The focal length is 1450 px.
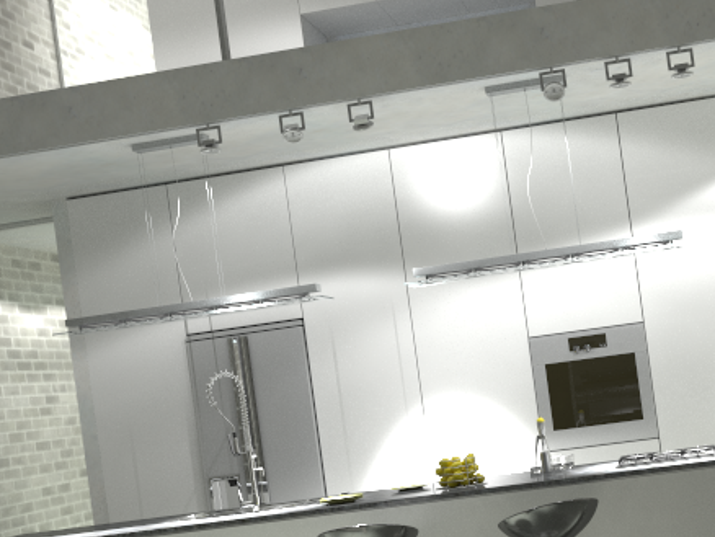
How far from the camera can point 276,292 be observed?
777 cm

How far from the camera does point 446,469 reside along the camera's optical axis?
713cm

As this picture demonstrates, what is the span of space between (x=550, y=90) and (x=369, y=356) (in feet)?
7.74

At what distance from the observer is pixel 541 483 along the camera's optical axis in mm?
6744

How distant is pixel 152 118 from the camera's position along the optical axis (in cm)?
772

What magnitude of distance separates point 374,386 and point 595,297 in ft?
4.77

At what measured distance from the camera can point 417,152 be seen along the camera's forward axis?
29.3 ft

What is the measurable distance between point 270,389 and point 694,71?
3212 millimetres

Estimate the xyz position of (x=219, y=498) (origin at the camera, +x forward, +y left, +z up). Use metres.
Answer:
(9.13, 0.86, -1.45)

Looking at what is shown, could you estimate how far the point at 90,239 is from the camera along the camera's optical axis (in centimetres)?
937

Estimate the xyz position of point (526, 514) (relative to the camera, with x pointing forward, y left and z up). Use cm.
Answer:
(608, -72, -105)

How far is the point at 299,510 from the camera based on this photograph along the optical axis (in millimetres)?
7072

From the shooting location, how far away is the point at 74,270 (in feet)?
30.8

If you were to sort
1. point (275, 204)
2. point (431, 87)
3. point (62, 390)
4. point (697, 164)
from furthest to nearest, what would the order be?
1. point (62, 390)
2. point (275, 204)
3. point (697, 164)
4. point (431, 87)

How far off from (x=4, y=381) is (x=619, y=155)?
4.50 metres

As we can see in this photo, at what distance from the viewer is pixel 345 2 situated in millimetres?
11305

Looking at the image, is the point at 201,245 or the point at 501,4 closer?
the point at 201,245

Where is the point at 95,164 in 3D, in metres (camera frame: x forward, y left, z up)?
(8.44, 1.47, 0.58)

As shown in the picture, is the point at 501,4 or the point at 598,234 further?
the point at 501,4

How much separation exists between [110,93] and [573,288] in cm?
290

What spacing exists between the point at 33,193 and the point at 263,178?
55.2 inches

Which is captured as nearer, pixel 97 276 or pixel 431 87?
pixel 431 87

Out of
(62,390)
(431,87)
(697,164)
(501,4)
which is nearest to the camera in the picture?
(431,87)
